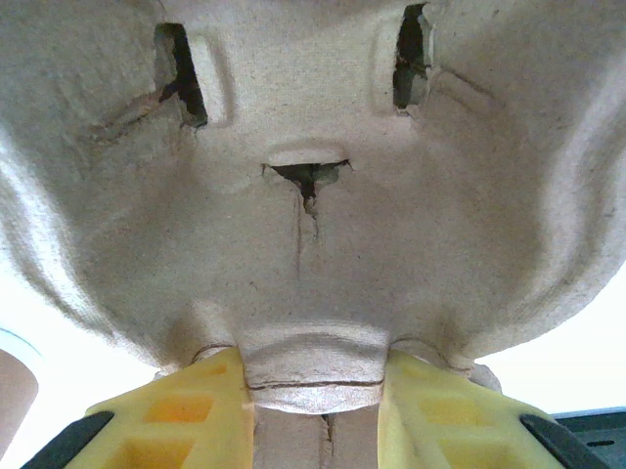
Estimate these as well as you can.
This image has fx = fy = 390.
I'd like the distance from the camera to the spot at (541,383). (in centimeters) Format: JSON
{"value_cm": 21.9}
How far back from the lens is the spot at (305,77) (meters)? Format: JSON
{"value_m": 0.084}
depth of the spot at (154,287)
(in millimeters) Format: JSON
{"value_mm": 80}
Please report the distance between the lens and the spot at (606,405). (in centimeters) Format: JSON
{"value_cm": 23.5}
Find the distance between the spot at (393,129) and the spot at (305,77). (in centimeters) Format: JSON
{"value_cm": 2.4}
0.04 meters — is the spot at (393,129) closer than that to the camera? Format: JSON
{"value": false}
